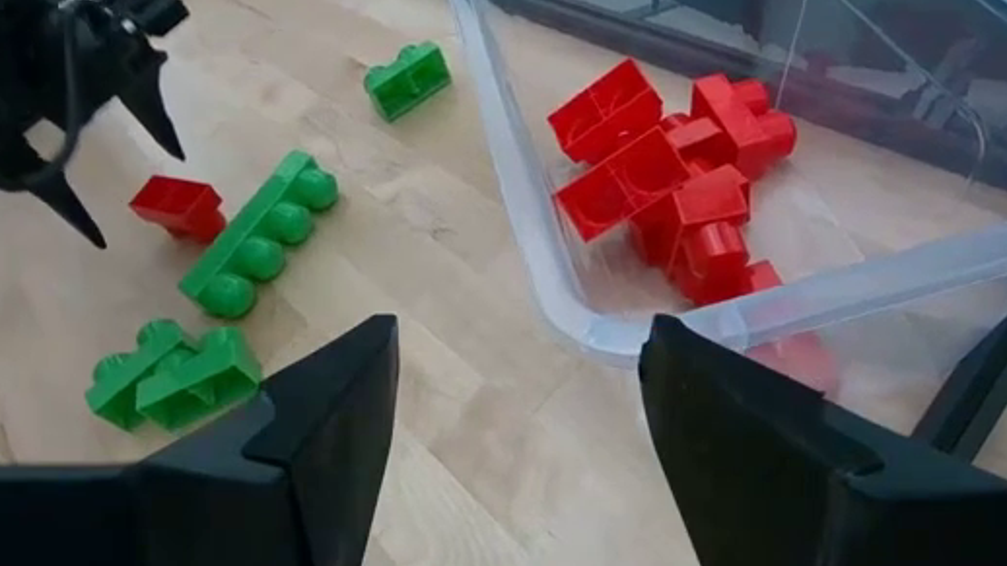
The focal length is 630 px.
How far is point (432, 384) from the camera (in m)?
0.35
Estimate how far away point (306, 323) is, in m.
0.40
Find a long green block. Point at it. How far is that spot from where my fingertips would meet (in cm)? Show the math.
Where the fingertips would meet: at (525, 336), depth ≈ 10.9 cm
Long green block: at (205, 380), depth ≈ 35.4 cm
Ahead = object depth - fingertip depth = 35.4 - 10.9 = 24.5 cm
Right of the fingertips ≈ -15.8 cm
Down from the fingertips ≈ 6.7 cm
Distance = sqrt(ahead^2 + right^2 + down^2) = sqrt(24.5^2 + (-15.8)^2 + 6.7^2) = 29.9 cm
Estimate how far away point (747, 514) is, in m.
0.07
